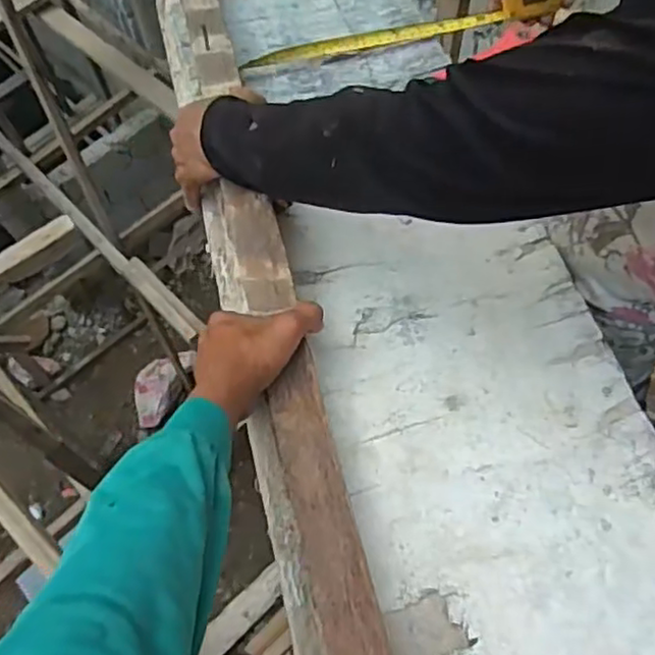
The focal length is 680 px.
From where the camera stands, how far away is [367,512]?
558 mm

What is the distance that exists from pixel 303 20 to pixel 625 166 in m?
0.617

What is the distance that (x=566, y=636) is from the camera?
50.3 cm

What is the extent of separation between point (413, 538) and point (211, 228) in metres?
0.381

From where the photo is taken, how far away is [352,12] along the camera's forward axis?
89.6 cm

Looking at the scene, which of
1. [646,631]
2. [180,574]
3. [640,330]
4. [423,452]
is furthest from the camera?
[640,330]

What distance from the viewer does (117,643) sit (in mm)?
292

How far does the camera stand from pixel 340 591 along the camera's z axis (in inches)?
18.90

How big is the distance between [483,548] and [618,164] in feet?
0.998

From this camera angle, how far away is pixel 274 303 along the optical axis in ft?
1.963

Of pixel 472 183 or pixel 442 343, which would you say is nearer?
pixel 472 183

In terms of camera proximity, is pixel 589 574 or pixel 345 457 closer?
pixel 589 574

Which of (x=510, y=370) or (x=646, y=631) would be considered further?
(x=510, y=370)

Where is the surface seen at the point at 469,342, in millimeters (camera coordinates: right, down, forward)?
(128, 14, 625)

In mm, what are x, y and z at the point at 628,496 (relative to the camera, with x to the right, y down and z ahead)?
(236, 133, 546)

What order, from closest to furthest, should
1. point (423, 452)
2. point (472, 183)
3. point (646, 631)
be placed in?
point (472, 183)
point (646, 631)
point (423, 452)

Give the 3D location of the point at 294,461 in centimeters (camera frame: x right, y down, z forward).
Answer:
(-2.5, 10.4, 52.8)

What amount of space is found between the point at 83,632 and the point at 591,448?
1.399 ft

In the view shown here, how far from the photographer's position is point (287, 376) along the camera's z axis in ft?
1.834

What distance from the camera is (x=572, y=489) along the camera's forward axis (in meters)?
0.553

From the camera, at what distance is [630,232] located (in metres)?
0.602

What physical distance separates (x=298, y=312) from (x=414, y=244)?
0.172 m
